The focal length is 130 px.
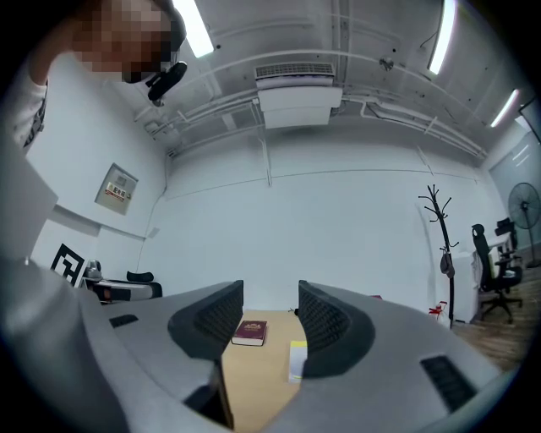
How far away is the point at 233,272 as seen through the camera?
1134 millimetres

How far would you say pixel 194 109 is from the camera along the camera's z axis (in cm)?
125.9

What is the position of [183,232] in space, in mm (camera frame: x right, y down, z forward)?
(-1068, 159, 1390)

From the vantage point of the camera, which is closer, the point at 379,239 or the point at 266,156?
the point at 379,239

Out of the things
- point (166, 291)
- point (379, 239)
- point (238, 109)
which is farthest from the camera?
point (238, 109)

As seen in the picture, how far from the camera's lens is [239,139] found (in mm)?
1787

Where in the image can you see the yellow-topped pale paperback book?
(295,359)

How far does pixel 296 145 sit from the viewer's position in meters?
1.561

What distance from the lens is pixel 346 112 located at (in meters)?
1.512

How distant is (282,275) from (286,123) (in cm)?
176.8

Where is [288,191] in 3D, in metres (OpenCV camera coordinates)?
(0.197, -0.292, 1.327)

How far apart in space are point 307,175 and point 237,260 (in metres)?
1.160

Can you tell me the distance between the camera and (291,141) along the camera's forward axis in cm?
159.8

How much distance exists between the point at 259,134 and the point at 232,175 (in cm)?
71.0

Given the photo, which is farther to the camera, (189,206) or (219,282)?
(189,206)

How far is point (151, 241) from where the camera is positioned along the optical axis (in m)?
1.419

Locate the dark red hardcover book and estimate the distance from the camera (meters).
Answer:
(251,332), 0.523 meters

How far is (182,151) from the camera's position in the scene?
1.827 m

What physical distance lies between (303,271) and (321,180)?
95.8 cm
